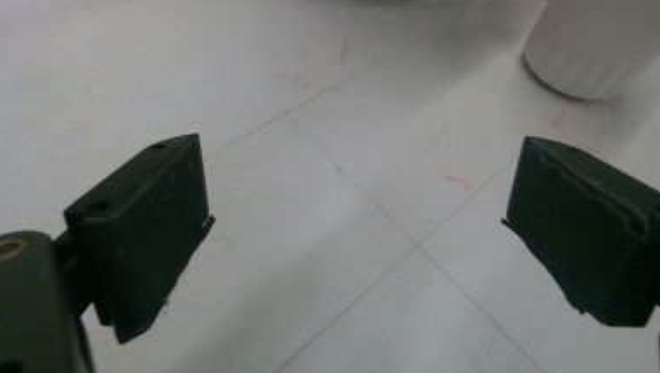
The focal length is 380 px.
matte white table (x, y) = x=227, y=78
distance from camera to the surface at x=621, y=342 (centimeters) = 14.4
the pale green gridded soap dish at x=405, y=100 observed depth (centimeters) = Not found
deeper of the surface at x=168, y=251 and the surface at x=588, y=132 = surface at x=588, y=132
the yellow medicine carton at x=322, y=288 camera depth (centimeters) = Not in view
